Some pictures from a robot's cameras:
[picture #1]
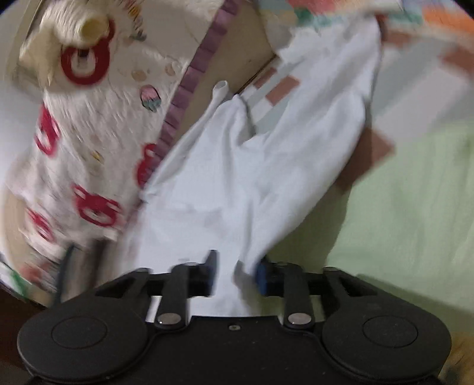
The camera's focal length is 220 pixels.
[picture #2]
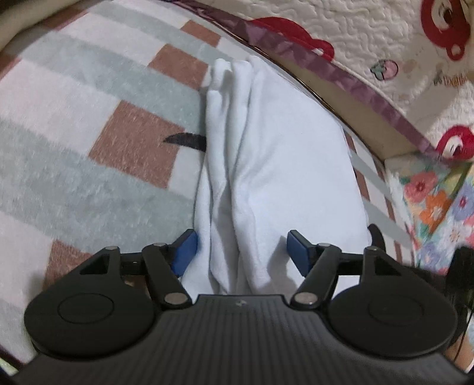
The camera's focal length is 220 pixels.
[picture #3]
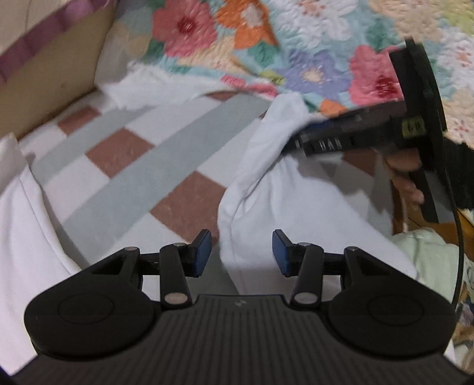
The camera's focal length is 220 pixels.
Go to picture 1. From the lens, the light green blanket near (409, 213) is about 12 cm away.
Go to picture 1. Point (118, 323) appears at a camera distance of 5 cm.
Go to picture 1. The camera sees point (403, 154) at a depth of 13 cm.
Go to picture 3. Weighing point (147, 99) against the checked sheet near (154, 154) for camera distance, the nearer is the checked sheet near (154, 154).
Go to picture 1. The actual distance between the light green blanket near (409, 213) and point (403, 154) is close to 5 cm.
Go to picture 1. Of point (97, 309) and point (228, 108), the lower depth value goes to point (97, 309).
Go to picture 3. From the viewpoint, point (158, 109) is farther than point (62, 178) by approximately 10 cm.
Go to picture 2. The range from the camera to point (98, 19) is 19 cm.
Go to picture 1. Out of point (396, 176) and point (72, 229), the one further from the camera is point (72, 229).
